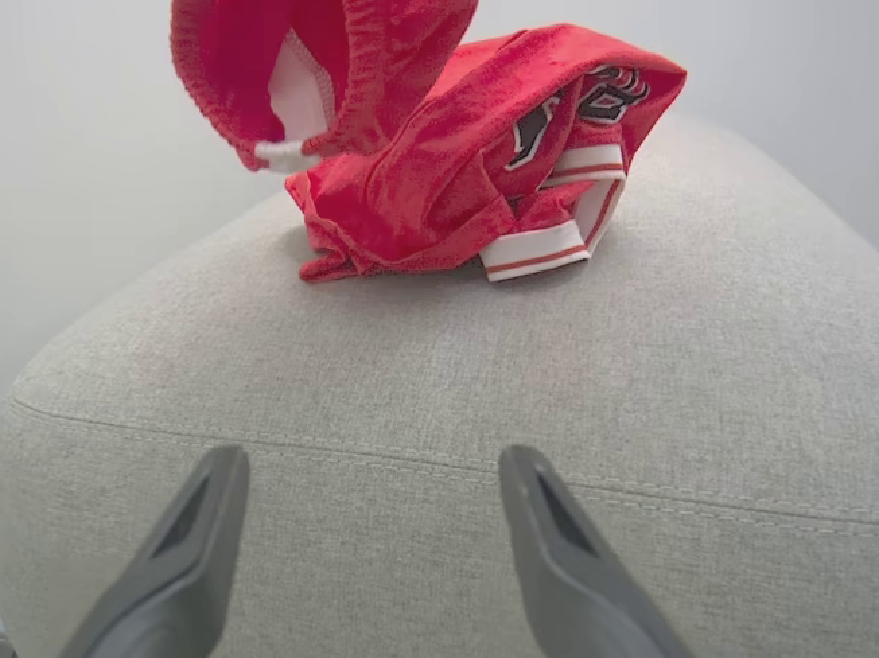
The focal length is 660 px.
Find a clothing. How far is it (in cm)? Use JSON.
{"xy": [497, 175], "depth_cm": 34.0}
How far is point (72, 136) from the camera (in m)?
0.738
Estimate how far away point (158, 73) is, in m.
0.876
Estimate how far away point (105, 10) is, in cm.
76.4
